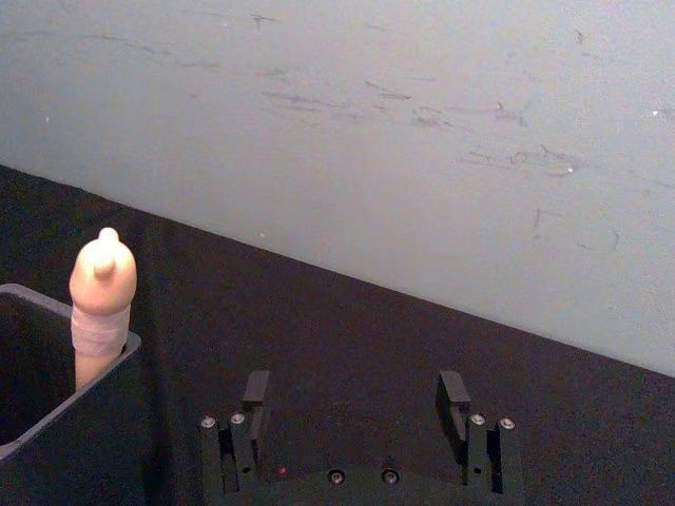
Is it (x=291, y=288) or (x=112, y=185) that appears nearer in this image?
(x=291, y=288)

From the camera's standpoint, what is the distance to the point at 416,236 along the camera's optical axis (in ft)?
1.294

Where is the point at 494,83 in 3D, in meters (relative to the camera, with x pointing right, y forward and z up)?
(0.121, 0.316, 0.130)

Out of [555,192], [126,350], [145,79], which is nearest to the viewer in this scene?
[126,350]

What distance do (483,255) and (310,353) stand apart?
0.181m

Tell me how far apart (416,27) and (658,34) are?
6.31 inches

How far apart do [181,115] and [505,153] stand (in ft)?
1.021

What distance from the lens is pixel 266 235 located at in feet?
1.480

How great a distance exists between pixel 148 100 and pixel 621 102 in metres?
0.422

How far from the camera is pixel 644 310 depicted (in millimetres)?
354

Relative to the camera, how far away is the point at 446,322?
379 millimetres

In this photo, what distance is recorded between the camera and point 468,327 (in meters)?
0.377

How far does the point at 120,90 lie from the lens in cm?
43.0

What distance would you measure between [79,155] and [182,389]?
353 mm

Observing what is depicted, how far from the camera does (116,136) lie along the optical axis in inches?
18.04

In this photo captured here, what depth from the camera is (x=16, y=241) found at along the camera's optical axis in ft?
1.283

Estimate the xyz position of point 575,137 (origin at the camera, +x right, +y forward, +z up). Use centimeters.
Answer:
(18.3, 31.4, 8.8)

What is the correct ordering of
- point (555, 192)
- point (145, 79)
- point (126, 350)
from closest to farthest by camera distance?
point (126, 350), point (555, 192), point (145, 79)

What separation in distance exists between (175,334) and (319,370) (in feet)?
0.383

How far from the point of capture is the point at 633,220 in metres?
0.327

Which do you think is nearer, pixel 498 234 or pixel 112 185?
pixel 498 234

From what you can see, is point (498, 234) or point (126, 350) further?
point (498, 234)

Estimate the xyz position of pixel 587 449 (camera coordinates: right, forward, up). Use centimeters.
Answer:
(17.8, 29.0, -13.8)
